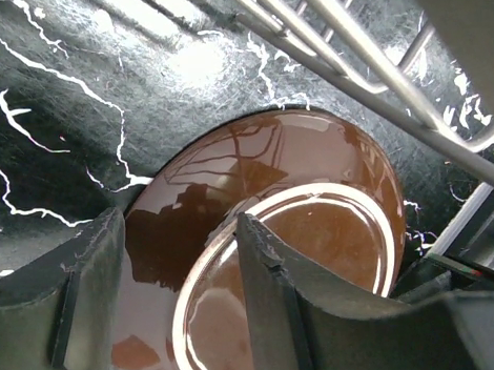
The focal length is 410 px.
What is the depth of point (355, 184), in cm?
17.1
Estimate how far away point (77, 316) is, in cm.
8.1
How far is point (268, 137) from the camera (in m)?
0.154
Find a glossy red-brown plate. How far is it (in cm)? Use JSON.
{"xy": [296, 167], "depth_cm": 15.6}
